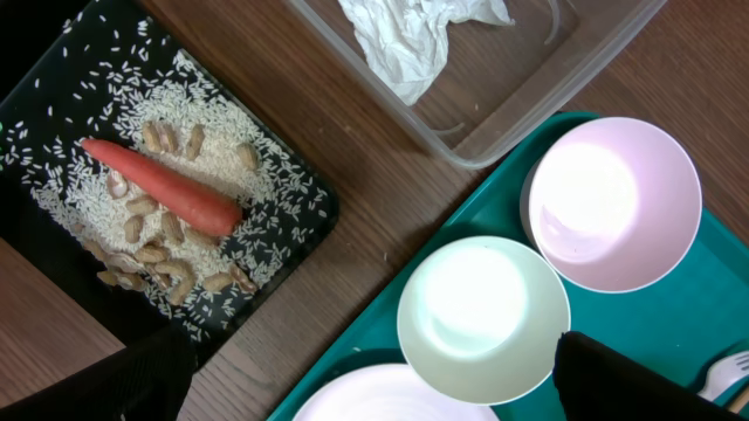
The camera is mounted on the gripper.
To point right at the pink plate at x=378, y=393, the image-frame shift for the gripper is down.
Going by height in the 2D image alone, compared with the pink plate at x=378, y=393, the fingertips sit higher.
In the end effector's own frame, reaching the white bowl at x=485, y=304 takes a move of 9cm to the right, 12cm down and 16cm forward.
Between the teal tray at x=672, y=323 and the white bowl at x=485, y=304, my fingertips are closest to the white bowl.
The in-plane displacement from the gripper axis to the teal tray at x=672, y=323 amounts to 24cm to the right and 15cm down.
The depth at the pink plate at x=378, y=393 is 31cm.
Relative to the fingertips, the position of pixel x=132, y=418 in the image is lower.
